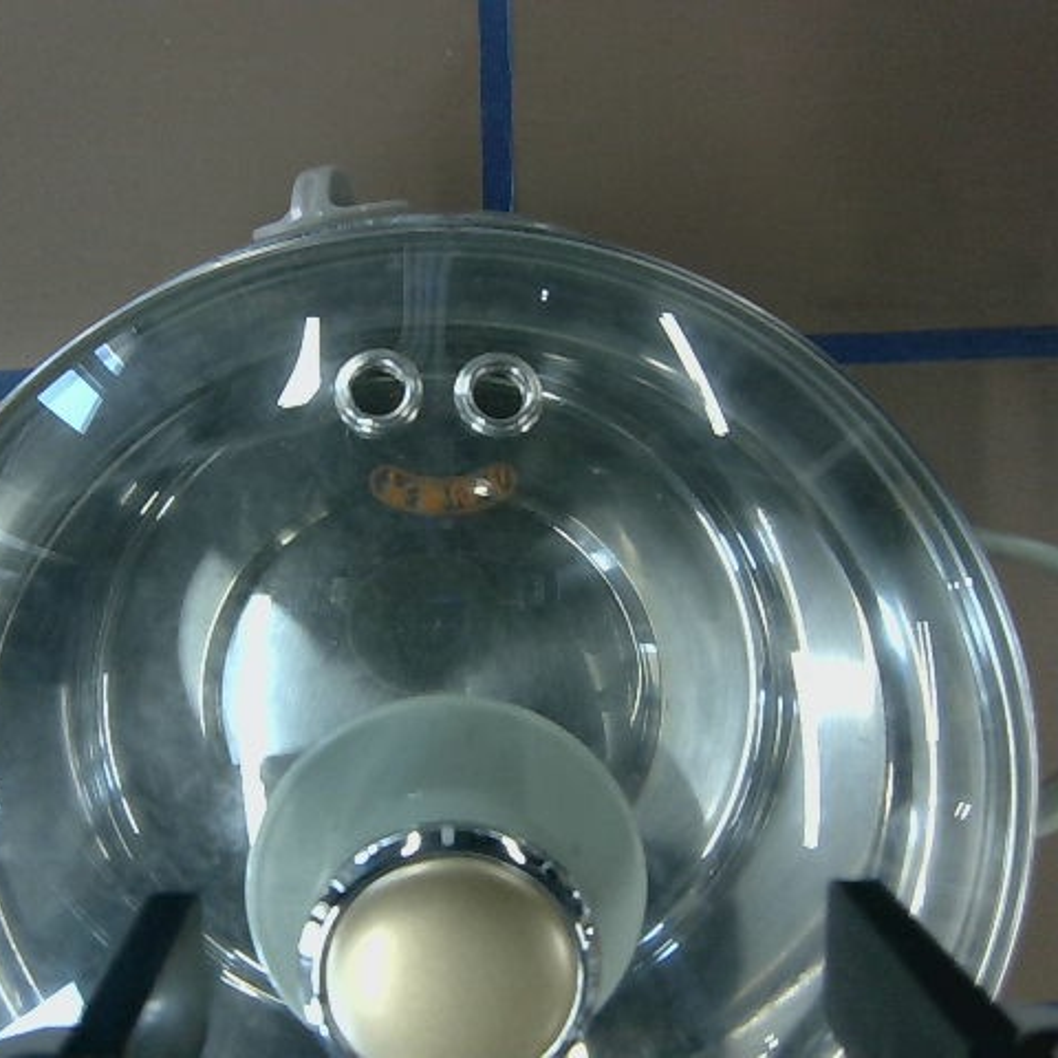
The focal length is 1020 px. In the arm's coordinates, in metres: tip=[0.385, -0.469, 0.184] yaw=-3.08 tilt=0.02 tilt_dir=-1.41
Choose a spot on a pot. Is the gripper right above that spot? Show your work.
Pot: pixel (448, 596)
Going straight down, the gripper lands at: (507, 905)
Gap right in the picture ~ -0.008 m
Gap up in the picture ~ 0.034 m
Picture right, in the arm's axes = (cos(yaw), sin(yaw)) = (cos(-3.08), sin(-3.08)) = (-0.998, -0.062)
Picture up, in the arm's axes = (-sin(yaw), cos(yaw)) = (0.062, -0.998)
Move = gap right * picture right + gap up * picture up = -0.008 * (-0.998, -0.062) + 0.034 * (0.062, -0.998) = (0.010, -0.033) m
Target = tip + move = (0.385, -0.469) + (0.010, -0.033) = (0.395, -0.502) m
Distance to move = sqrt(0.010**2 + (-0.033)**2) = 0.034 m
Lined up (within 0.02 m)? 0.034 >= 0.02, so no
